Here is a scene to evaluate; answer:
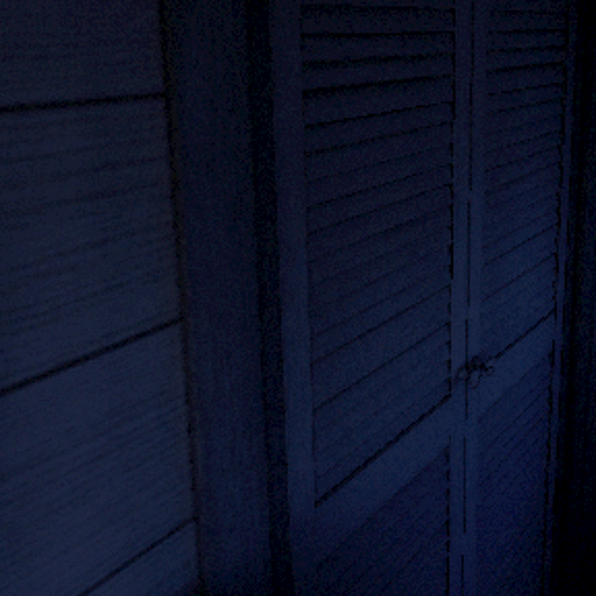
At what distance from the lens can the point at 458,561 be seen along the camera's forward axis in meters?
1.34

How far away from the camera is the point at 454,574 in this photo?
1.33 m

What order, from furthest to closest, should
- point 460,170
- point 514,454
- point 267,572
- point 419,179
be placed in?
point 514,454, point 460,170, point 419,179, point 267,572

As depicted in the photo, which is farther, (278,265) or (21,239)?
(278,265)

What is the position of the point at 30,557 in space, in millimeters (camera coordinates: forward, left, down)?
(577, 229, 215)

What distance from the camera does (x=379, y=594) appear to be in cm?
113

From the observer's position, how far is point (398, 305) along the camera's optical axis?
1004mm

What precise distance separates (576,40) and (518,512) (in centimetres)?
100

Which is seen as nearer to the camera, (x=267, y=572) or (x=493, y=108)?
(x=267, y=572)

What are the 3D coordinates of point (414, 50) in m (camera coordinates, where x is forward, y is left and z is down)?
(0.91, -0.16, -0.35)

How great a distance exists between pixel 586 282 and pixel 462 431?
23.1 inches

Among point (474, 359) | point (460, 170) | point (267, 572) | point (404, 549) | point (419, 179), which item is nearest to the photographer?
point (267, 572)

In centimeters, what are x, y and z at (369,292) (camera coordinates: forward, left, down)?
(94, -9, -1)

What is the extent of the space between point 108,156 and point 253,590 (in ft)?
1.75

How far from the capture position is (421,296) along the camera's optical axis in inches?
41.4

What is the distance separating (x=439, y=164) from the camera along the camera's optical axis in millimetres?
1022

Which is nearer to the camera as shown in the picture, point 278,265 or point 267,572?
point 278,265

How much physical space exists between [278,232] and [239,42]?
0.22m

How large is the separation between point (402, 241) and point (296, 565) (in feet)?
1.48

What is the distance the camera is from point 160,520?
69cm

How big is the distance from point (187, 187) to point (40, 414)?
9.2 inches

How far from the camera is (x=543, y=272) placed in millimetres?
1453

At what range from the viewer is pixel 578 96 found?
4.70 ft
